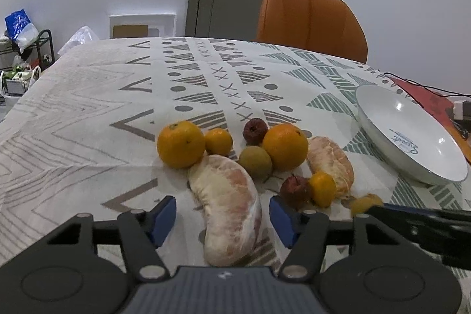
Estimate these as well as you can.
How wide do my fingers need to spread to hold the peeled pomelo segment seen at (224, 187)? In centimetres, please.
approx. 4 centimeters
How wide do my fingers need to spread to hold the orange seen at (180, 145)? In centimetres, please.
approx. 4 centimeters
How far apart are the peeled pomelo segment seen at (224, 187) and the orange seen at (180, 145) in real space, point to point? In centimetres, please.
approx. 5 centimeters
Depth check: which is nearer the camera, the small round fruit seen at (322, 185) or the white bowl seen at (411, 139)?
the small round fruit
